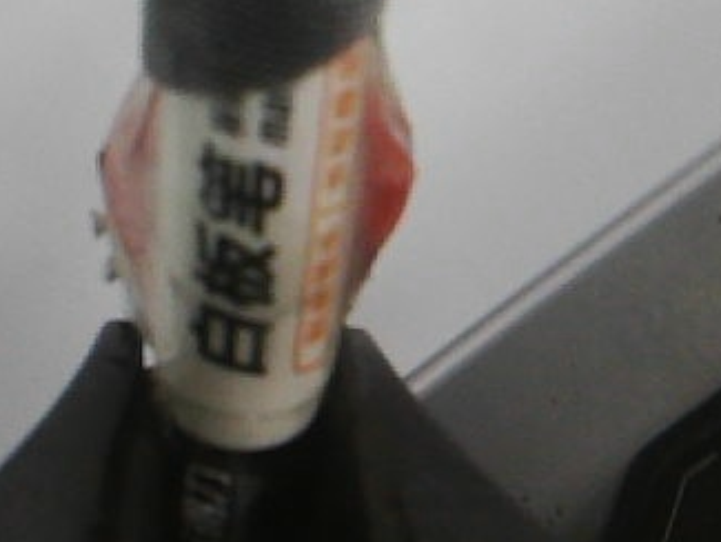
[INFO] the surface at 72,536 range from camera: 8 cm.
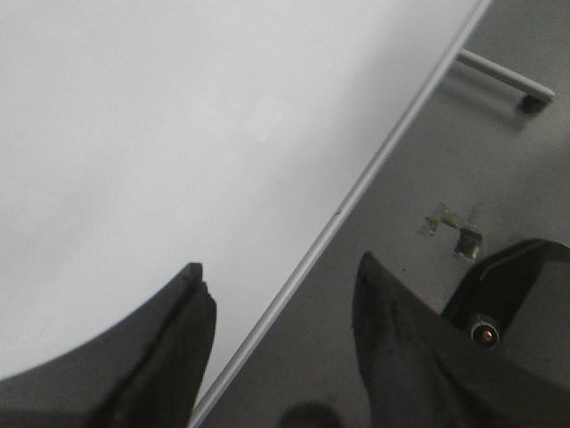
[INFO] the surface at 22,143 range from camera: 26 cm.
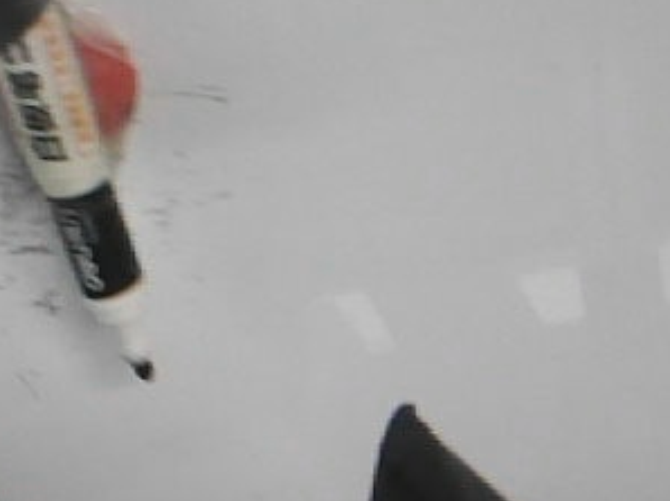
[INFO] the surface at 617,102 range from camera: 27 cm.
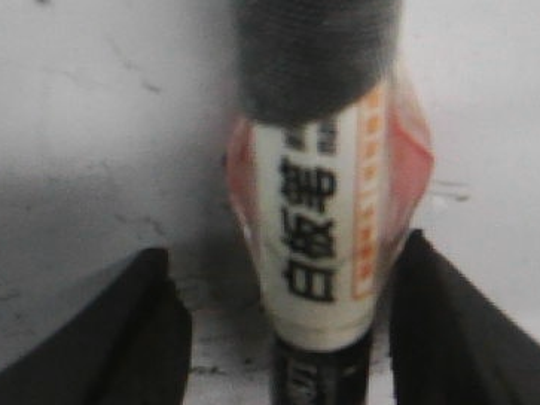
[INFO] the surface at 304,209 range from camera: 9 cm.
